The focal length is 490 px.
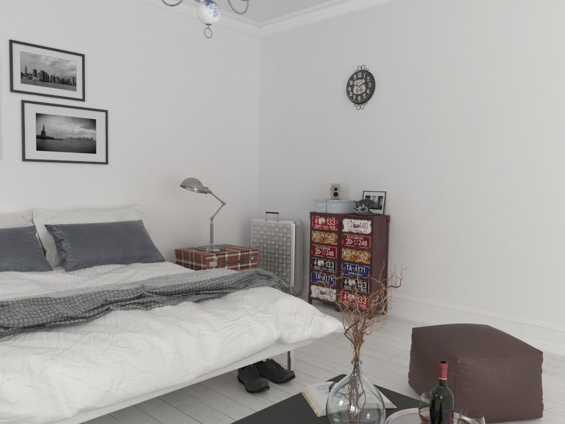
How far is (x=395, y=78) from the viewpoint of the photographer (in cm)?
448

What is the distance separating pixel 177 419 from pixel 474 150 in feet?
9.88

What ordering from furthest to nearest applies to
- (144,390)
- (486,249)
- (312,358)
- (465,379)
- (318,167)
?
(318,167)
(486,249)
(312,358)
(465,379)
(144,390)

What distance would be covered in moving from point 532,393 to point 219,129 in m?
3.91

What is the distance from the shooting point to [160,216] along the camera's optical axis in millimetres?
4882

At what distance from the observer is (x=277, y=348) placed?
2.89m

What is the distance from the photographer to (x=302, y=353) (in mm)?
3528

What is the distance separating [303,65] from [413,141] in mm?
1595

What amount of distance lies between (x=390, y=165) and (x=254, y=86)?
2028 millimetres

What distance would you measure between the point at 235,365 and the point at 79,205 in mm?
2408

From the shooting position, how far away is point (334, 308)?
15.7 feet

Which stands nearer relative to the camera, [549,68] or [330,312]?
[549,68]

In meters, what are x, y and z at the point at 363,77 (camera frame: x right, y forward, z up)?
(0.77, 4.69, 1.29)

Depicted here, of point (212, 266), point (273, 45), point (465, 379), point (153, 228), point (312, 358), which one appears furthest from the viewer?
point (273, 45)

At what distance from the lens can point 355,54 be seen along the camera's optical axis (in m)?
4.78

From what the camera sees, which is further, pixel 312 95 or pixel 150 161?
pixel 312 95

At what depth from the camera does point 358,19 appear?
4.74 m

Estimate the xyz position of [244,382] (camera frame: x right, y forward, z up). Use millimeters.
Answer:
(-229, 2918, -1015)

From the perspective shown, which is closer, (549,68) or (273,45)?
(549,68)

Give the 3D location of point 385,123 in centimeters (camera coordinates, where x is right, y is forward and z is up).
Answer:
(96, 457, 82)

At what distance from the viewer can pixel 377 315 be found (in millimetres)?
4558

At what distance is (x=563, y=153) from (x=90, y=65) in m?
3.89

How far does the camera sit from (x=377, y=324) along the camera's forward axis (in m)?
4.26
